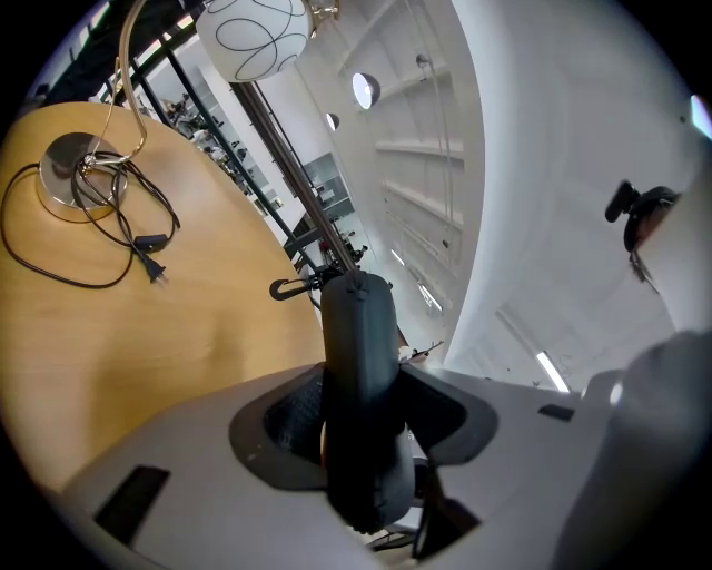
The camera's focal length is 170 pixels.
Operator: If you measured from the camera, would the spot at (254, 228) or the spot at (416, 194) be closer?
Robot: The closer one is the spot at (254, 228).
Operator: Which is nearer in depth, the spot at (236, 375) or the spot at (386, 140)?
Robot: I'd say the spot at (236, 375).
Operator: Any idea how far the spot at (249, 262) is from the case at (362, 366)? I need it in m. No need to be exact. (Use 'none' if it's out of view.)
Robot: About 0.5 m.
